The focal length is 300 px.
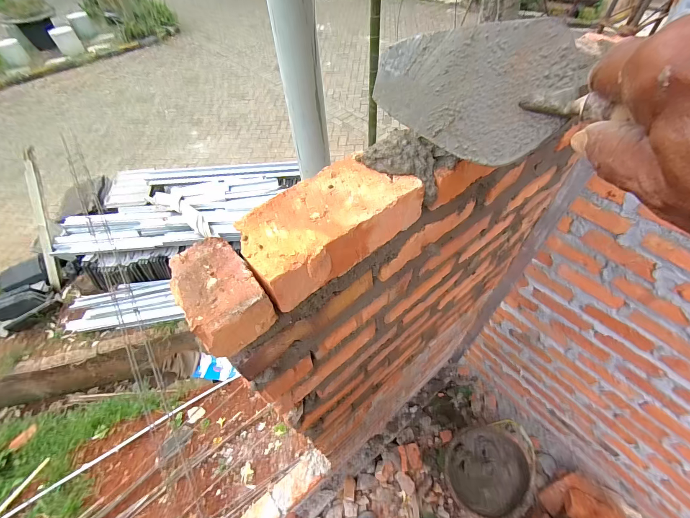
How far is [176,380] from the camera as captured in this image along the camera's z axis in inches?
81.89

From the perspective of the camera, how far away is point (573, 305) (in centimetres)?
79.7

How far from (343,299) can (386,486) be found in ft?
3.858

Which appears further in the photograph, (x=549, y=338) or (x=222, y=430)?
(x=222, y=430)

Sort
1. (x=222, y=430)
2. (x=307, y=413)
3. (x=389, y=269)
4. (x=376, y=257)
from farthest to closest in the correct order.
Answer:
(x=222, y=430)
(x=307, y=413)
(x=389, y=269)
(x=376, y=257)

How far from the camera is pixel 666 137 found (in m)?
0.096

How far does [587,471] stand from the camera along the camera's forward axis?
1.059 m

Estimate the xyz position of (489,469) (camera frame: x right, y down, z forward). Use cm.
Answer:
(49.0, 71.2, 102.7)

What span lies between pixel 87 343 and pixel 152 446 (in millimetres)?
936

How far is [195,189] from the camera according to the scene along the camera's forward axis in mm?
2270

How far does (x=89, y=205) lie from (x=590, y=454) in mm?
3124

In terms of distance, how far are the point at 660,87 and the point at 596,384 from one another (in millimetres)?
1079

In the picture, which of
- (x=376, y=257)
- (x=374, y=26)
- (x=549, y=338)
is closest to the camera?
(x=376, y=257)

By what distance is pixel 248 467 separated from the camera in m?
1.604

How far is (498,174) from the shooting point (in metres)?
0.355

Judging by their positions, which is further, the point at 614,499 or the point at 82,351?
the point at 82,351

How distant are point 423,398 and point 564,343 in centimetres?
60.1

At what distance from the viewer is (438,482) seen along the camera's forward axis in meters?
1.131

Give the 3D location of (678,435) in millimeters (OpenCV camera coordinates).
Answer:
(829, 438, 755)

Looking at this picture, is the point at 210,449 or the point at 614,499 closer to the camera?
the point at 614,499

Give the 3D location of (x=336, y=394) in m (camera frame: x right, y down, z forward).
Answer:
(-0.012, 0.206, 0.461)

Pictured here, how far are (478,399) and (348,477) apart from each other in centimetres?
60.6

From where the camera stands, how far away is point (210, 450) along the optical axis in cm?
170.8
